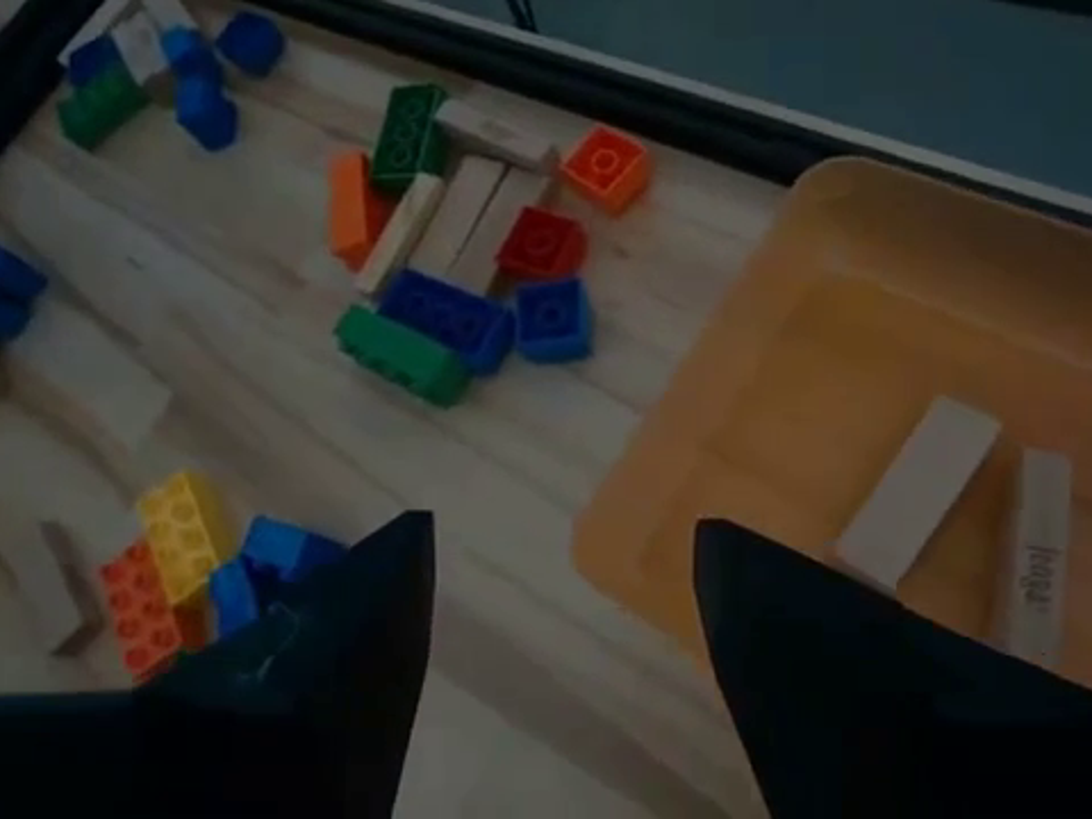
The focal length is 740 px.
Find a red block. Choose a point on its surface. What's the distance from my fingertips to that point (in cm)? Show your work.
Where the fingertips would meet: pixel (575, 541), depth ≈ 10.9 cm
Red block: pixel (544, 249), depth ≈ 35.5 cm
Forward = object depth − fingertip depth = 35.5 − 10.9 = 24.6 cm
Right of the fingertips ≈ 0.9 cm
Down from the fingertips ≈ -9.8 cm
Straight-line distance = √(forward² + right² + down²) = √(24.6² + 0.9² + (-9.8)²) = 26.5 cm
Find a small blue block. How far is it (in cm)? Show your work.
Position in the image: (553, 308)
Edge pixels: (549, 283), (557, 359)
Span in the image = √((557 − 549)² + (359 − 283)²) = 76 px
Physical span ≈ 3.7 cm
Distance = focal length × physical span / span in the image = 740 × 3.7 / 76 = 36.0 cm
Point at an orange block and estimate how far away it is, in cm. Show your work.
Position in the image: (610, 162)
Edge pixels: (580, 143), (639, 193)
Span in the image = √((639 − 580)² + (193 − 143)²) = 77 px
Physical span ≈ 4.0 cm
Distance = focal length × physical span / span in the image = 740 × 4.0 / 77 = 38.4 cm
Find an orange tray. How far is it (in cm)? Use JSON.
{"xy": [917, 294], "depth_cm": 31.3}
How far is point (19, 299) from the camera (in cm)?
49.4
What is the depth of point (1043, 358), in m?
0.291
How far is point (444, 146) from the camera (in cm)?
41.1
